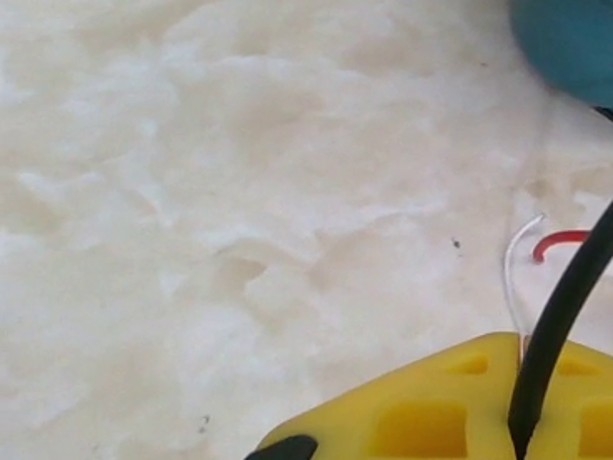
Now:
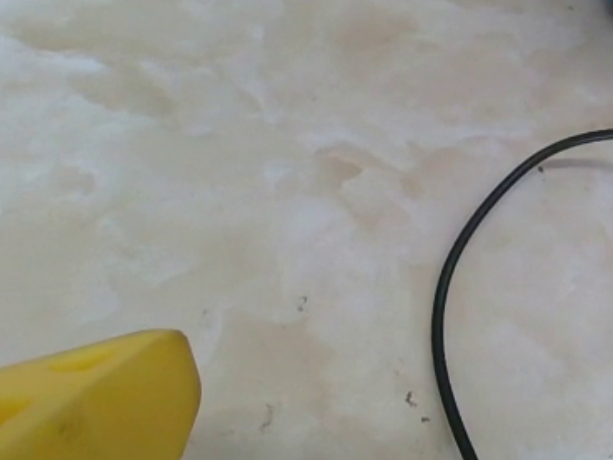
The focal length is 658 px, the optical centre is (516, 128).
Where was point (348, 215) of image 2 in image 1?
[252, 319]
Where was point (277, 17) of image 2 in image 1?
[171, 108]
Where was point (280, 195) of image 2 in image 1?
[178, 306]
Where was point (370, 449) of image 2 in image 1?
out of view
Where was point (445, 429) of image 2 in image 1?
out of view
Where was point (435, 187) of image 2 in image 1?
[345, 277]
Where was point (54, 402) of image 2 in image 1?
on the gripper
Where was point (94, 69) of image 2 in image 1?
out of view
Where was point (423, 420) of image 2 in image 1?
out of view
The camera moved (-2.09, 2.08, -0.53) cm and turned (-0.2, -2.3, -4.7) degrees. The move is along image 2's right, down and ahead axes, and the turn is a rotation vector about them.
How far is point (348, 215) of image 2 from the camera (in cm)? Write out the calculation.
Match in image 1: (252, 319)
Lens distortion: small
With the camera's turn undone = (252, 319) rotated by (0.2, 2.3, 4.7) degrees = (268, 293)
Parallax in x = 268 - 348 = -80 px
Pixels from centre = 268 - 516 = -248 px
Depth = (focal length * move right - pixels from centre * move ahead) / parallax = (658 * (-2.09) - (-248) * (-0.53)) / (-80) = (-1375.22 - 131.44) / (-80) = -1506.66 / (-80) = 18.8 cm
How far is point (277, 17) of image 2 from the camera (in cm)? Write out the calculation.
Match in image 1: (171, 108)
Lens distortion: small
With the camera's turn undone = (171, 108) rotated by (0.2, 2.3, 4.7) degrees = (207, 80)
Parallax in x = 207 - 277 = -70 px
Pixels from centre = 207 - 516 = -309 px
Depth = (focal length * move right - pixels from centre * move ahead) / parallax = (658 * (-2.09) - (-309) * (-0.53)) / (-70) = (-1375.22 - 163.77) / (-70) = -1538.99 / (-70) = 22.0 cm
